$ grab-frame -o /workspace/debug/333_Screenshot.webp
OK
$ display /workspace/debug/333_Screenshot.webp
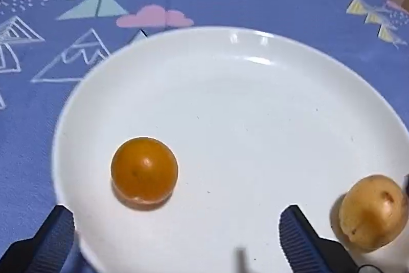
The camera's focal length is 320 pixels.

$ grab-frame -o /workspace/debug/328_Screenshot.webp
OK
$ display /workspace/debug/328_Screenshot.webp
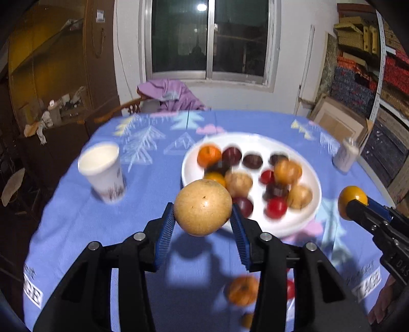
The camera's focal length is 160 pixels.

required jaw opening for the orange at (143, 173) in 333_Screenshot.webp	0.04 metres.
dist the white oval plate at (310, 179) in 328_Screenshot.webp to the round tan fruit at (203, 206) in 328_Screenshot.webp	0.26 metres.
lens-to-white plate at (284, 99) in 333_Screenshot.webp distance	0.26 metres.
